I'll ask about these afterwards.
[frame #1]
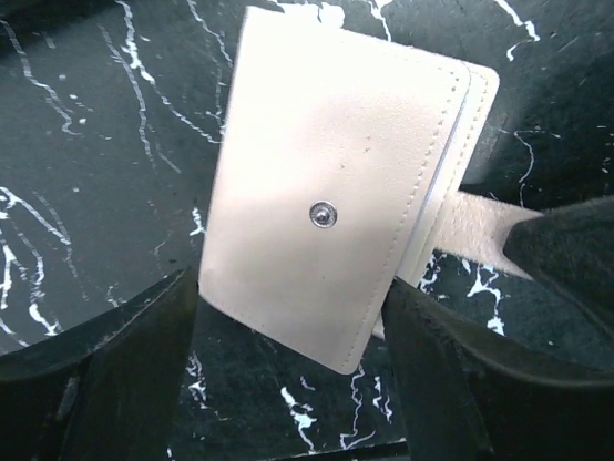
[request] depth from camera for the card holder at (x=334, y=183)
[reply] Close to 12.9 centimetres.
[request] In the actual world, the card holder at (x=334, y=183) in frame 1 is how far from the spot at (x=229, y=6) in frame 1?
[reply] Close to 7.0 centimetres.
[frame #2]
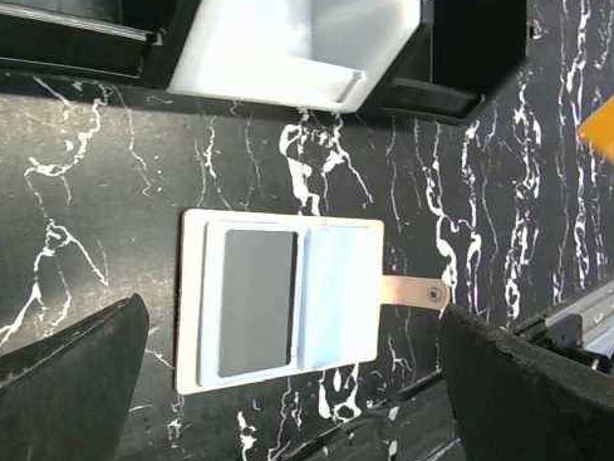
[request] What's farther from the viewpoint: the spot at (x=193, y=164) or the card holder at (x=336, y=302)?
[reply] It would be the card holder at (x=336, y=302).
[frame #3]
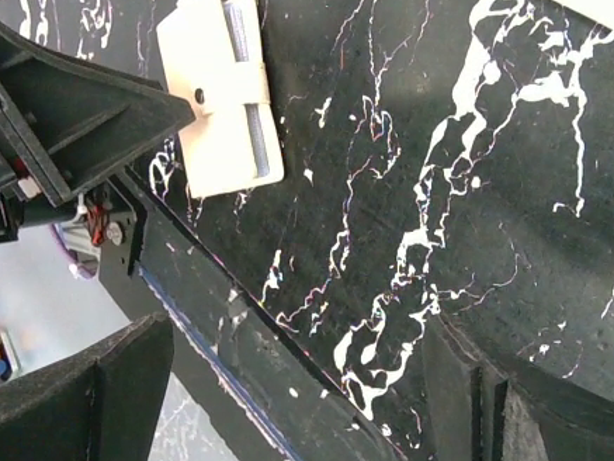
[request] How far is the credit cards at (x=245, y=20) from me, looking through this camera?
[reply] Estimated at 30.0 centimetres.
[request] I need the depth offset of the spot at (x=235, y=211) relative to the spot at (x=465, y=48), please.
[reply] 12.8 centimetres, approximately.
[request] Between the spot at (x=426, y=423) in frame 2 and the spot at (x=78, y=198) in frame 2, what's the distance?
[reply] Best guess: 33.7 centimetres.
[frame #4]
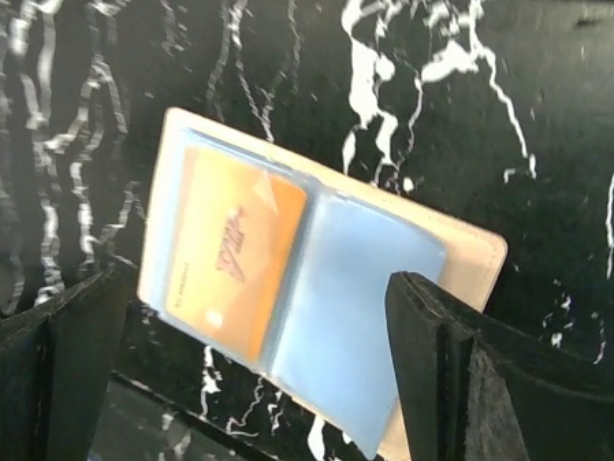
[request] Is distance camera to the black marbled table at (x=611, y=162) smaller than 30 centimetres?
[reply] yes
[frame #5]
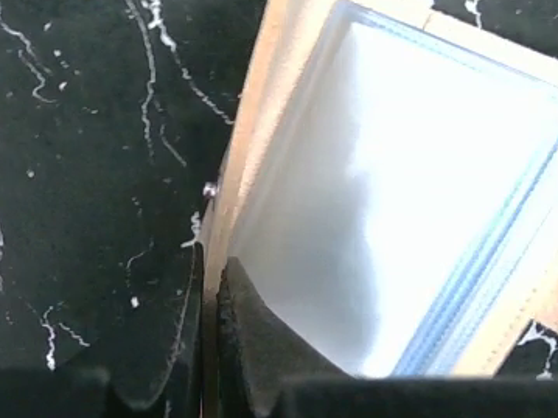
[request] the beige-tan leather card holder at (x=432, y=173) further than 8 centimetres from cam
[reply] yes
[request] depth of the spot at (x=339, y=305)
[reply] Close to 16.1 centimetres.
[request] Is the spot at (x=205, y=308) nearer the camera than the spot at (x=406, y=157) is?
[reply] yes
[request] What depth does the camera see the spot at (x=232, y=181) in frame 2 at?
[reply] Maybe 28.8 centimetres.
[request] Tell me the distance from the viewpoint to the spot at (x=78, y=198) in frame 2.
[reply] 23.4 centimetres or so.
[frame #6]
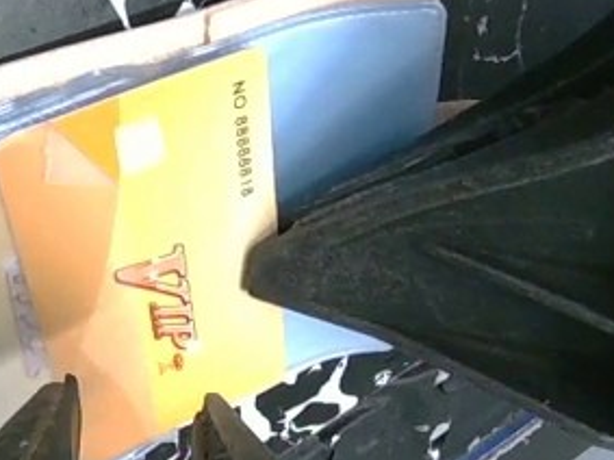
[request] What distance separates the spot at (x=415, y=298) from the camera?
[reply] I'd say 17.4 centimetres.
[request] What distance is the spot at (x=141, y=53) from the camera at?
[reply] Approximately 15.3 centimetres.
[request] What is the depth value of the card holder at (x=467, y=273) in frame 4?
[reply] Roughly 19.2 centimetres from the viewpoint.
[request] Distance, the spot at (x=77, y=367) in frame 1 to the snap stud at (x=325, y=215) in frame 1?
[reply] approx 8.2 centimetres
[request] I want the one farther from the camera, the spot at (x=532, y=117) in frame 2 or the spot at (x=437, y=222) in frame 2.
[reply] The spot at (x=532, y=117) in frame 2.
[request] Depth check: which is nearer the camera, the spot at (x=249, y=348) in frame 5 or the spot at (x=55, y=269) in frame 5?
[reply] The spot at (x=249, y=348) in frame 5, it seems.
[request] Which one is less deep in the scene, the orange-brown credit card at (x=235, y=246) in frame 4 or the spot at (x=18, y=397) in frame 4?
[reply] The spot at (x=18, y=397) in frame 4.
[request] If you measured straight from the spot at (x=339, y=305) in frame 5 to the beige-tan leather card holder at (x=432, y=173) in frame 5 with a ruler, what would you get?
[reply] Looks like 4.1 centimetres.
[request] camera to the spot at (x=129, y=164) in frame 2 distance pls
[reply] That's 24.9 centimetres.
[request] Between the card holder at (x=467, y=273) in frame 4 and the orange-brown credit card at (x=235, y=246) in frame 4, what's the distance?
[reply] Somewhere around 9.7 centimetres.
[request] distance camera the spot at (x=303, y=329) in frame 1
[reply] Depth: 14.9 centimetres.
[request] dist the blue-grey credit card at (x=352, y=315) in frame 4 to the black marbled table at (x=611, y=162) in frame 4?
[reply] 10.4 centimetres
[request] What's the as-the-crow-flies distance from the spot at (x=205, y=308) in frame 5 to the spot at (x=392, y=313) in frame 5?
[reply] 6.2 centimetres or so.
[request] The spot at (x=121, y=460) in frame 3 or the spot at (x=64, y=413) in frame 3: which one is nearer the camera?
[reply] The spot at (x=64, y=413) in frame 3, by the look of it.
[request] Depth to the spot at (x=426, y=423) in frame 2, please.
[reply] Close to 42.1 centimetres.
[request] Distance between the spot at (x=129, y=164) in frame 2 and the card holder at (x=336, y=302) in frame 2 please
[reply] I get 16.3 centimetres.
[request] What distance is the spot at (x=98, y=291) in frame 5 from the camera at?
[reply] 19.3 centimetres from the camera.
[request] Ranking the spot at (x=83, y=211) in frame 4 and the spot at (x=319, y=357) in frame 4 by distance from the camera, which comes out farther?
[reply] Farther: the spot at (x=83, y=211) in frame 4
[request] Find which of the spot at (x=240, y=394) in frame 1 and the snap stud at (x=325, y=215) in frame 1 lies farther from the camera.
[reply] I think the spot at (x=240, y=394) in frame 1.
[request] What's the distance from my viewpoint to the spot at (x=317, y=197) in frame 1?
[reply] 13.2 centimetres from the camera.
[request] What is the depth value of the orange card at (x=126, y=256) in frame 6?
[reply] Its depth is about 16.3 centimetres.
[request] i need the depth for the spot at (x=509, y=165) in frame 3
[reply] 21.6 centimetres from the camera.
